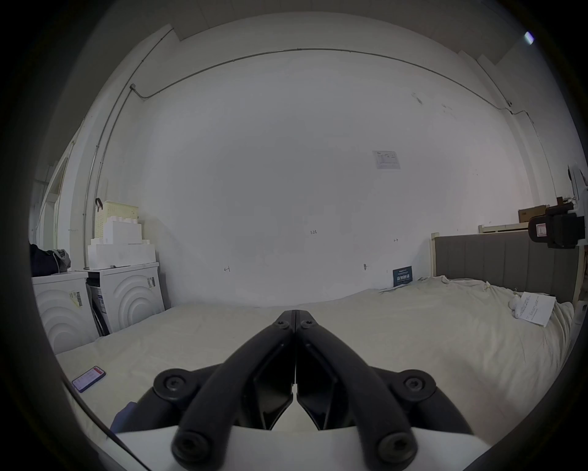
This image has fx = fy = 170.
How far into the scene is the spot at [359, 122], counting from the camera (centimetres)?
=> Around 120.8 cm
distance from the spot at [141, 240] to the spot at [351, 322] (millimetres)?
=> Around 1528 mm
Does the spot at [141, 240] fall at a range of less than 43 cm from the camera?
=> Nope
